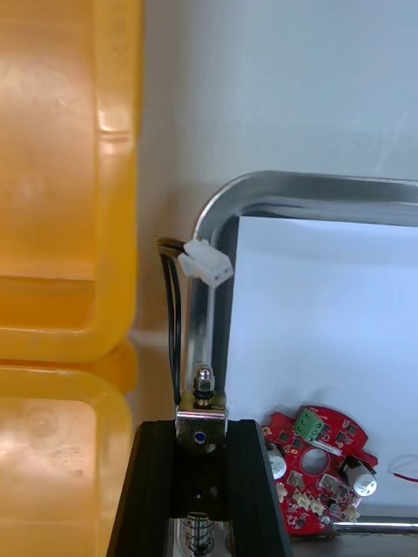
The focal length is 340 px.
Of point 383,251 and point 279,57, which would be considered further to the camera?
point 383,251

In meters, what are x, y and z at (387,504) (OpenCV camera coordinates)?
(0.136, 0.171, 0.247)

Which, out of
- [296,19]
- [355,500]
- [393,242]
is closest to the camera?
[296,19]

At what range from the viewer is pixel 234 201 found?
173 millimetres

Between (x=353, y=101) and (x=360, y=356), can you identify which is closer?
(x=353, y=101)

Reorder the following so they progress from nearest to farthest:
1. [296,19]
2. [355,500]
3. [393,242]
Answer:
[296,19], [393,242], [355,500]

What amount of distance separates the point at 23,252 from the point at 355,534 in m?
0.295

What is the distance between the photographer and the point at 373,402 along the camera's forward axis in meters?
0.228

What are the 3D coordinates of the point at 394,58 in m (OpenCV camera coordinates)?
(0.109, -0.118, 0.189)

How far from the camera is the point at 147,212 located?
0.655ft

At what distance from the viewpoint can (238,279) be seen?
207mm

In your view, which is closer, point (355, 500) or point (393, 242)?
point (393, 242)

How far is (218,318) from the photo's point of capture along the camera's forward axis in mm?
206

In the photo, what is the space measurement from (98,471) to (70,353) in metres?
0.067

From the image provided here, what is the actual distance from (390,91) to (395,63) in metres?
0.015

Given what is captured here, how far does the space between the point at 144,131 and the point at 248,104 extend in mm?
60

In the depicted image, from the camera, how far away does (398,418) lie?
0.232 m

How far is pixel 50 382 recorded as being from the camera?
148mm

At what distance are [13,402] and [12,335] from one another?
8.8 centimetres

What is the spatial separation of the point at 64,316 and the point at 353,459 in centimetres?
20.9

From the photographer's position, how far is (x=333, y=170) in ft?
0.654

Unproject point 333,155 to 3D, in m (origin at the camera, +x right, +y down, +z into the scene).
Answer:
(0.077, -0.067, 0.198)

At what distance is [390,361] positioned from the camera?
22.3 cm
